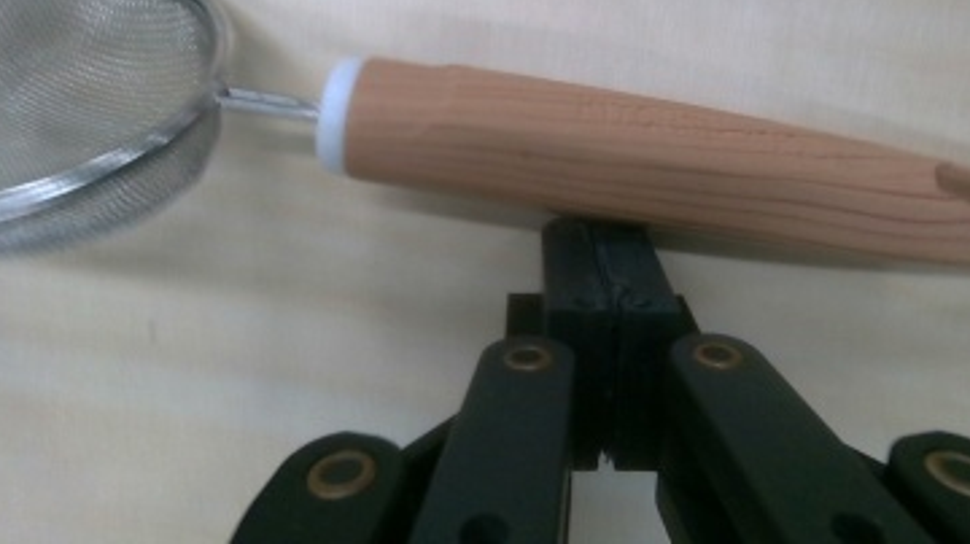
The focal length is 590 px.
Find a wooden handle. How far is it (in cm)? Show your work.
Position in the image: (567, 146)
Opposite edges: (714, 232), (733, 115)
Apparent size = √((733 − 714)² + (232 − 115)²) = 119 px
Physical size ≈ 2.2 cm
Distance from the camera = focal length × physical size ÷ apparent size = 590 × 2.2 ÷ 119 = 10.9 cm
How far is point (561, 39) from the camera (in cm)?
11.6
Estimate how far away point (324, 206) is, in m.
0.123
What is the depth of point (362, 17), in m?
0.117
